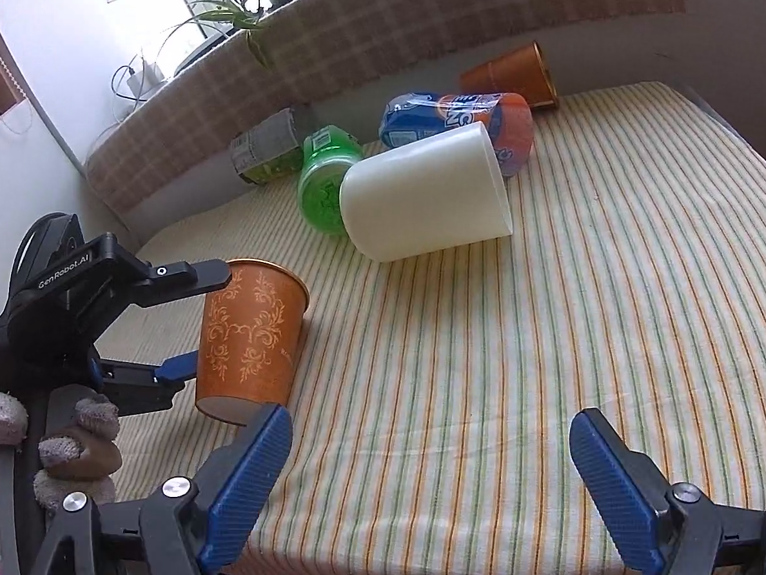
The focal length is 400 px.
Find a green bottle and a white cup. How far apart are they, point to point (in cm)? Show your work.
Green bottle: pixel (329, 150), depth ≈ 30.3 cm
White cup: pixel (432, 193), depth ≈ 21.8 cm
Offset in the image plane ≈ 10.4 cm
Depth offset = 30.3 - 21.8 = 8.5 cm
Total distance = √(offset in the image plane² + depth offset²) = √(10.4² + 8.5²) = 13.4 cm
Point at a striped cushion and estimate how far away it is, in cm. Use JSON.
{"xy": [662, 284], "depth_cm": 19.0}
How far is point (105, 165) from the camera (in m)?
0.487
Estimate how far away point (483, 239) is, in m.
0.239
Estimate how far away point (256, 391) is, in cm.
19.4
